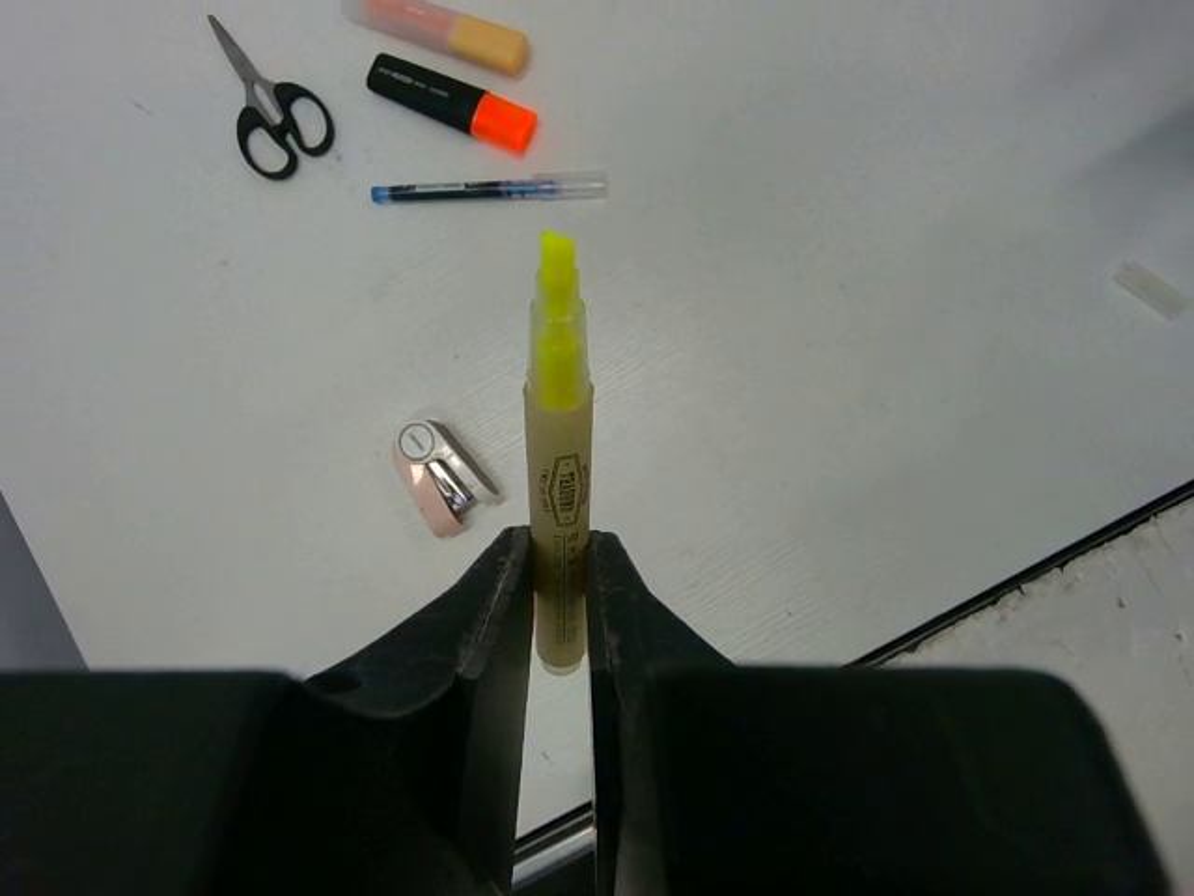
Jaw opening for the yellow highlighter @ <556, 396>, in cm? 1.0
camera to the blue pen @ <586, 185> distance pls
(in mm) 434
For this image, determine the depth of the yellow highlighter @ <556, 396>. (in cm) 10.9
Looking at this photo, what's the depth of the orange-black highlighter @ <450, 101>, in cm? 42.7
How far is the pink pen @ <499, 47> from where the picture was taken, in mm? 425
